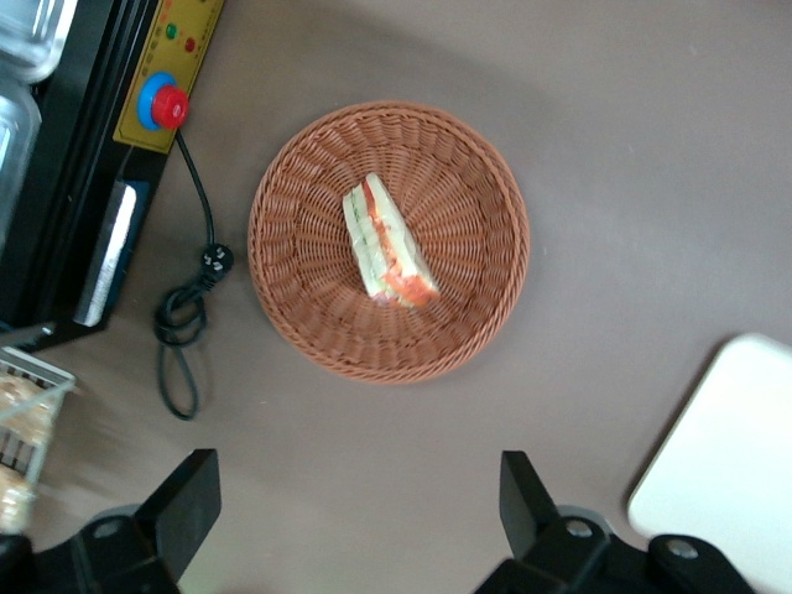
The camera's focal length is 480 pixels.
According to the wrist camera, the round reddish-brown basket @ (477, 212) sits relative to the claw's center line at 90 millimeters up.
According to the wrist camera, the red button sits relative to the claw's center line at 194 millimeters up.
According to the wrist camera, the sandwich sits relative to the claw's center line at 60 millimeters up.
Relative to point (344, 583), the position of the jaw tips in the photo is higher.
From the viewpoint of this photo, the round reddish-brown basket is 524 millimeters away.
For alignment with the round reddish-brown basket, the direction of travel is right.
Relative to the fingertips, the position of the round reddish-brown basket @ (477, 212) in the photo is higher.
